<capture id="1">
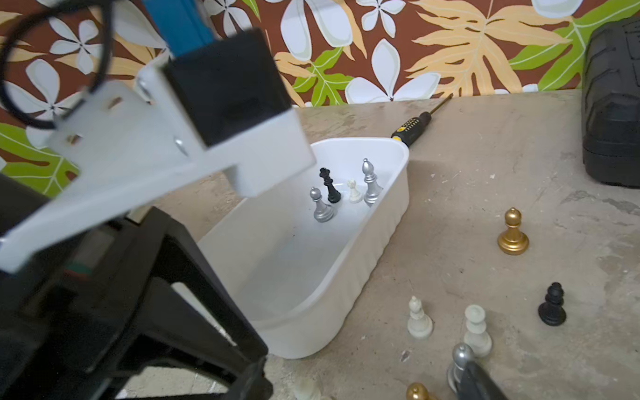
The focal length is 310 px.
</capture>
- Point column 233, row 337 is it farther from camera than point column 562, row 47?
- No.
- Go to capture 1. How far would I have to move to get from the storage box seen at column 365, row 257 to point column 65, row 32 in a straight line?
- 71.8 cm.
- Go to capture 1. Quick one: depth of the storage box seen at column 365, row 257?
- 27.3 cm.
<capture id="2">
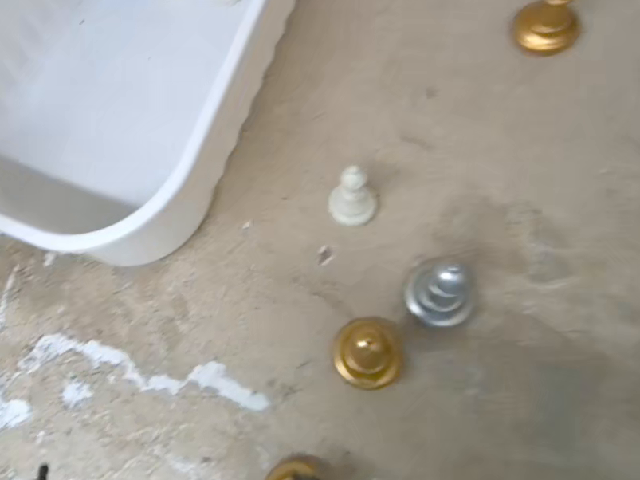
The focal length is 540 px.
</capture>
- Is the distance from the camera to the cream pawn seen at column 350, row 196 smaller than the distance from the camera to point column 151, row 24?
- Yes.
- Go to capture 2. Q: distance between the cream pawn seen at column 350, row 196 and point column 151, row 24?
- 15.4 cm.
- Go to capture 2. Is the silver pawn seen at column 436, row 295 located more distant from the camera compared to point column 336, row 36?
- No.
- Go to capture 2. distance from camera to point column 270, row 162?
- 26.3 cm.
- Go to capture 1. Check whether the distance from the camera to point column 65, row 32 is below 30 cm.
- No.
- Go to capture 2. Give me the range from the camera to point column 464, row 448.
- 22.5 cm.
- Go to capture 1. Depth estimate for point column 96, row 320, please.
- 9.3 cm.
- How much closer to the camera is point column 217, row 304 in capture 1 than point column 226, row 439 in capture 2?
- 7.1 cm.
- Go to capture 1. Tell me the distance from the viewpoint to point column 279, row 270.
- 35.2 cm.
